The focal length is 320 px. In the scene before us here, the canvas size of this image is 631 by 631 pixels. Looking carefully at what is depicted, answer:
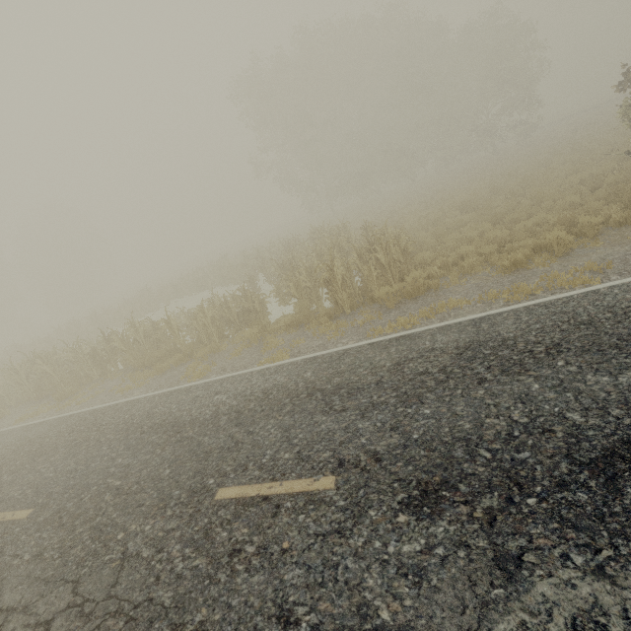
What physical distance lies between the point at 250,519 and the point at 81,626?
2019 millimetres

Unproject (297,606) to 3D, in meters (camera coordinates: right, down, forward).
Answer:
(-0.16, 2.63, 2.85)

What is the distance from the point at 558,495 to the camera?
2.87 metres

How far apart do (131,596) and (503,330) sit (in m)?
6.37

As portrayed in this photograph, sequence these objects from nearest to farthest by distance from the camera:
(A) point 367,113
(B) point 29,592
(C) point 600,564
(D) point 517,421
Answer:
(C) point 600,564 → (D) point 517,421 → (B) point 29,592 → (A) point 367,113

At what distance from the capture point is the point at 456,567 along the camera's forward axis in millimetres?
2674

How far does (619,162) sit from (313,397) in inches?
634

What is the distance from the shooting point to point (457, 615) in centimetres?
241

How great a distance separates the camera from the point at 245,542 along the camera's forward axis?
141 inches

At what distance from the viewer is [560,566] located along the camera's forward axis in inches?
96.0

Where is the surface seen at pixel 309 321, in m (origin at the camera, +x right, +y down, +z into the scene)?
(-0.20, 0.20, 9.95)

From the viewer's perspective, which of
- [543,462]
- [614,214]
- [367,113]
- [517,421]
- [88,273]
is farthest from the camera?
[88,273]

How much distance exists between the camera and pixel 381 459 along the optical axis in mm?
3926

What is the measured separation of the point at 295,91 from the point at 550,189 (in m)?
27.7

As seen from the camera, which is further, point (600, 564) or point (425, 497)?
point (425, 497)

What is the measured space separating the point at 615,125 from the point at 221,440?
3111 centimetres

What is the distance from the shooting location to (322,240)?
15.7 m

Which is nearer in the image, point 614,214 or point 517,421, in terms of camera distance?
point 517,421

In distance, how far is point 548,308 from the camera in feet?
18.6

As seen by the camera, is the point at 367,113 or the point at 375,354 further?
the point at 367,113

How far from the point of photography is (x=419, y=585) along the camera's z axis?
266 cm
